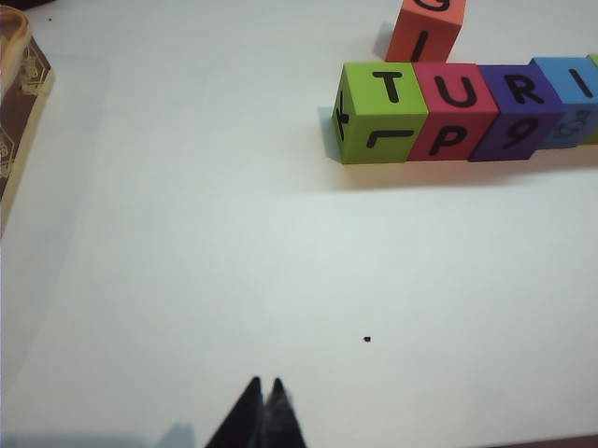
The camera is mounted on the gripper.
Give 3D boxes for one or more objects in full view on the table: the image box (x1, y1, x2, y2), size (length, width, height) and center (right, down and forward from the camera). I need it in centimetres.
- green letter block: [333, 63, 428, 163]; [5.2, 5.0, 5.1]; [5.4, -7.7, 30.7] cm

